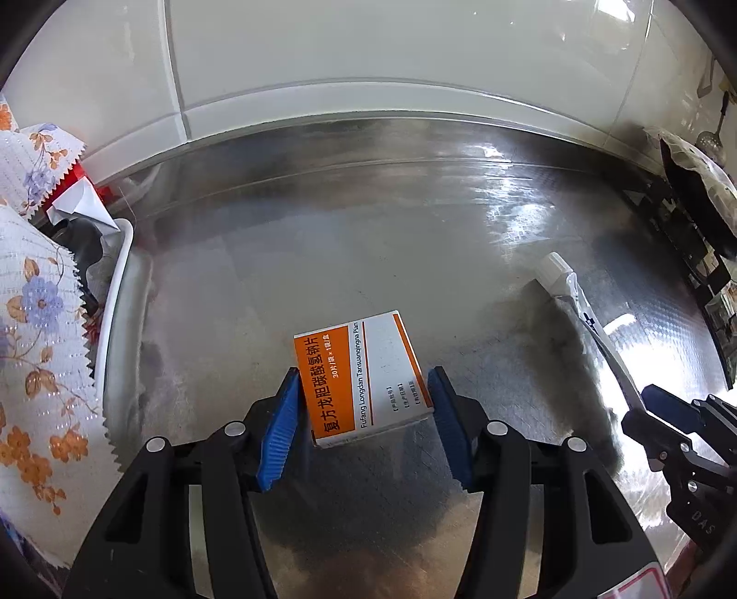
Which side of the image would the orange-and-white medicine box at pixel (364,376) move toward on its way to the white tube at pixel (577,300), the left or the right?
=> right
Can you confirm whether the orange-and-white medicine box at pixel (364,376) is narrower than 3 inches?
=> yes
